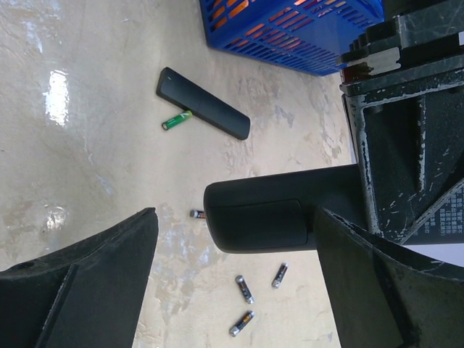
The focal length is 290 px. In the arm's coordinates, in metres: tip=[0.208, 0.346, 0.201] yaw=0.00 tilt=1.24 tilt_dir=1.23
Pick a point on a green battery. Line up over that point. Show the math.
Green battery: pixel (185, 115)
Spot straight below the gripper: (212, 215)
Offset right in the image: about 0.079 m, after correcting for the viewing angle (in raw pixels, the point is left of the landing spot)
Offset up in the image: about 0.141 m
Image right, in the arm's axes = (cos(yaw), sin(yaw)) = (cos(0.00), sin(0.00)) = (1.000, 0.000)
Image up, in the arm's axes = (-sin(yaw), cos(yaw)) = (0.000, 1.000)
Move = offset right * image right + offset up * image up = 0.079 * (1.000, 0.000) + 0.141 * (0.000, 1.000) = (0.079, 0.141) m
Target = tip + move = (0.208, 0.346) + (0.079, 0.141) = (0.287, 0.487) m
Distance to move = sqrt(0.079^2 + 0.141^2) = 0.162 m
Lined up to begin with (within 0.02 m)? 0.162 >= 0.02, so no
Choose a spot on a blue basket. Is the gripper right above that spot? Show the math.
Blue basket: pixel (301, 35)
Spot straight below the gripper: (212, 215)
Offset right in the image: about 0.200 m
Offset up in the image: about 0.269 m
Image right, in the arm's axes = (cos(yaw), sin(yaw)) = (cos(0.00), sin(0.00)) = (1.000, 0.000)
Image up, in the arm's axes = (-sin(yaw), cos(yaw)) = (0.000, 1.000)
Move = offset right * image right + offset up * image up = 0.200 * (1.000, 0.000) + 0.269 * (0.000, 1.000) = (0.200, 0.269) m
Target = tip + move = (0.208, 0.346) + (0.200, 0.269) = (0.408, 0.615) m
Distance to move = sqrt(0.200^2 + 0.269^2) = 0.335 m
Lined up (within 0.02 m)? 0.335 >= 0.02, so no
